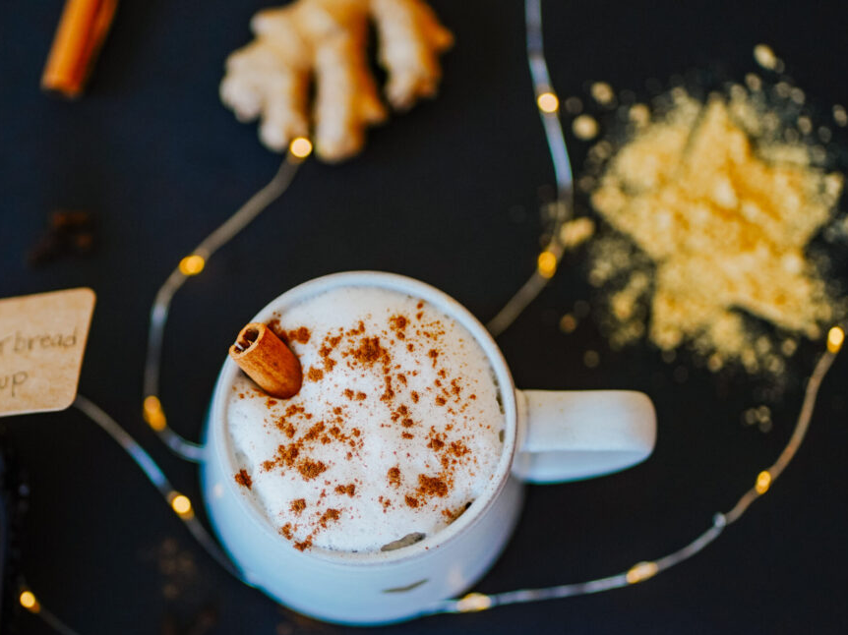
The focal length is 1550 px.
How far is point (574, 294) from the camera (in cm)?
49.5
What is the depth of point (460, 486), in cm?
40.8
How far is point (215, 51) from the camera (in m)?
0.51
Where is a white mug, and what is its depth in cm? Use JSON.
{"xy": [464, 540], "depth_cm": 43.0}
